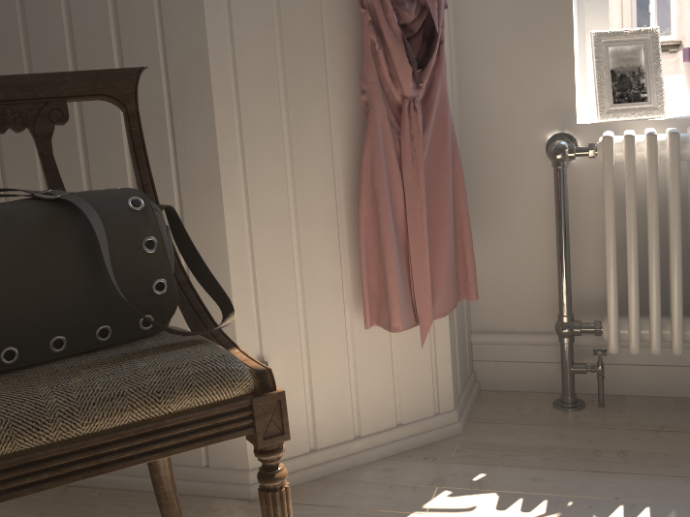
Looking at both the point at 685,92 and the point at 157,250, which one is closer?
the point at 157,250

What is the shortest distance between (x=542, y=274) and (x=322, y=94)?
0.80 meters

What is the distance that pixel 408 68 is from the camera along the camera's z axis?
1.75 metres

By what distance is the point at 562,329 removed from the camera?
6.83 feet

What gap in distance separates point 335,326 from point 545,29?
89cm

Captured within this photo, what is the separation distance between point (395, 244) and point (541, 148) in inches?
22.0

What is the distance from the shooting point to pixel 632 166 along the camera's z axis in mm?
1905

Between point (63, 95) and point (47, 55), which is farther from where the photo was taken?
point (47, 55)

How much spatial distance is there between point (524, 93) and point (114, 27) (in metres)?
0.99

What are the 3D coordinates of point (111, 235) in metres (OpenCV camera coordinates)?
(-0.33, -0.03, 1.22)

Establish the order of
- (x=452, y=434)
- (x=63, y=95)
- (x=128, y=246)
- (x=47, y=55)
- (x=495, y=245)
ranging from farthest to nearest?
(x=495, y=245) → (x=452, y=434) → (x=47, y=55) → (x=63, y=95) → (x=128, y=246)

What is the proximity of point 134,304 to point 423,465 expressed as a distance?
0.89m

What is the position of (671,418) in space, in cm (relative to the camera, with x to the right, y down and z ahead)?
(77, 38, 202)

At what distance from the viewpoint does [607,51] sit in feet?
6.79

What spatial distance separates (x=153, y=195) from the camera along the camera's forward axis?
4.92 feet

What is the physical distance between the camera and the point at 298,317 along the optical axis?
182 centimetres

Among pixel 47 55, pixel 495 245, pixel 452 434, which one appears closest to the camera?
pixel 47 55

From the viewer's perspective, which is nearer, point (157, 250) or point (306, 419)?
point (157, 250)

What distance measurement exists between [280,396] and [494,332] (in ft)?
3.78

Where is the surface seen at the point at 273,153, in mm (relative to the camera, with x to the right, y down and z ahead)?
(-144, -214, 1729)

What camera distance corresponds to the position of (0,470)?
41.8 inches

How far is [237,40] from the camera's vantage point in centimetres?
166

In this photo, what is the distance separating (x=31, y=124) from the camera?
1.45 m
